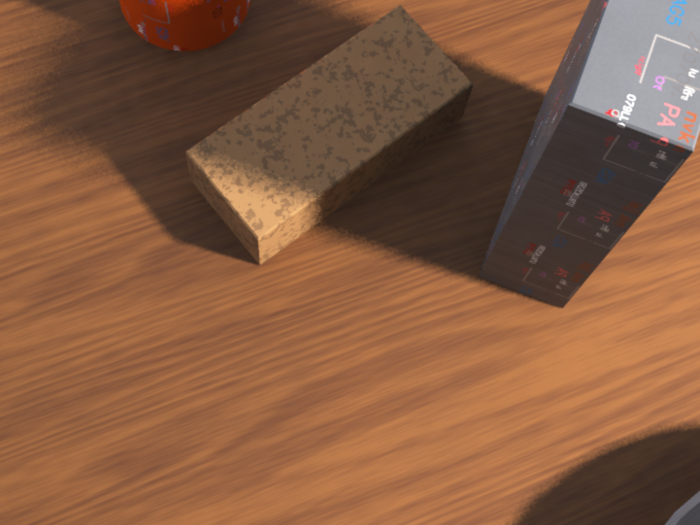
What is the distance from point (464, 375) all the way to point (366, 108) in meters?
0.121

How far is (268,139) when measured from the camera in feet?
1.538

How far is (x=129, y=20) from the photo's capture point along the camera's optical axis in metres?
0.508

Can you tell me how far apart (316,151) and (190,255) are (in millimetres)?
72

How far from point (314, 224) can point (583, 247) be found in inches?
4.95

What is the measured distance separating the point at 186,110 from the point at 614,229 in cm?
21.0

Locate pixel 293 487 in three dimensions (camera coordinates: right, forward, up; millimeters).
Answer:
(-23, 457, -92)

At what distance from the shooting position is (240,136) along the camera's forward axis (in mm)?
469

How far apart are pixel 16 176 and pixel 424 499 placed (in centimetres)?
22.6

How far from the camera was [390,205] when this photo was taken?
499 mm

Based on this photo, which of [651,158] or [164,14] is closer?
[651,158]

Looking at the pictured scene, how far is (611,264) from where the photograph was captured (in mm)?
495

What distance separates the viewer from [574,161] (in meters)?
0.362

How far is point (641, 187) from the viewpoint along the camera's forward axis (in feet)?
1.186

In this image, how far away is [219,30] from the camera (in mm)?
504

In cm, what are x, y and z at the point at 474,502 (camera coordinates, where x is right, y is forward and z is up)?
(5.1, 45.9, -9.9)

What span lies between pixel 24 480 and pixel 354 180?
0.183 metres

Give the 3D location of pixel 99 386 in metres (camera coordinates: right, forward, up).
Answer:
(-0.104, 0.466, -0.052)

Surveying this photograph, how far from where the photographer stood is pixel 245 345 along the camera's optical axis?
47.4 centimetres
